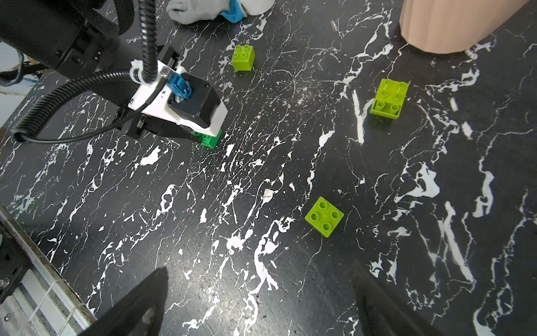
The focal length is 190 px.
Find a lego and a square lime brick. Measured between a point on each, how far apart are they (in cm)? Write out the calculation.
Lego: pixel (390, 93), depth ≈ 24.2 cm
Square lime brick: pixel (323, 216), depth ≈ 21.8 cm
Difference in the image plane ≈ 17.0 cm
Depth difference = 24.2 − 21.8 = 2.4 cm
Straight-line distance = √(difference in the image plane² + depth difference²) = √(17.0² + 2.4²) = 17.2 cm
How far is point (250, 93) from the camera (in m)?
0.321
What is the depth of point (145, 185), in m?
0.316
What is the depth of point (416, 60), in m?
0.268
